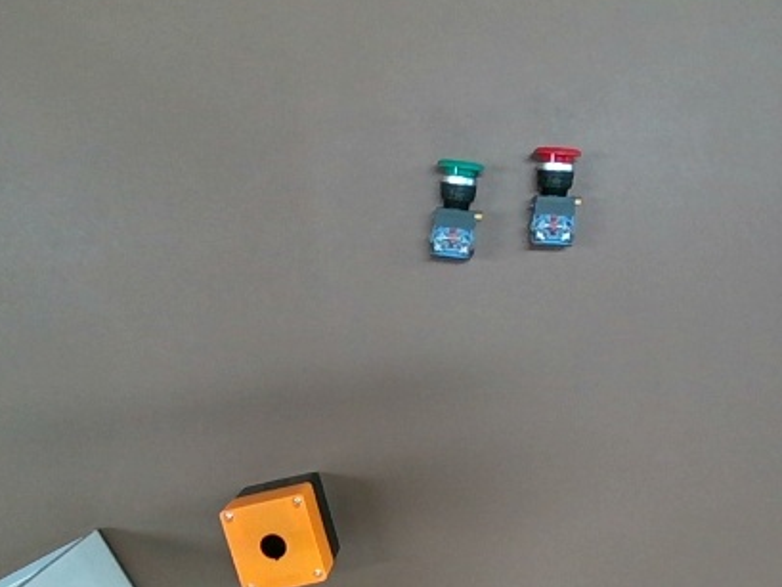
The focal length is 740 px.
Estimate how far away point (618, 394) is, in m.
0.651
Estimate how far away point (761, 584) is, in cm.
68.3
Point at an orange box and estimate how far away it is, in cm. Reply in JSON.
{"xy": [278, 526], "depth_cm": 60.7}
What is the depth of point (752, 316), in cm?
63.8
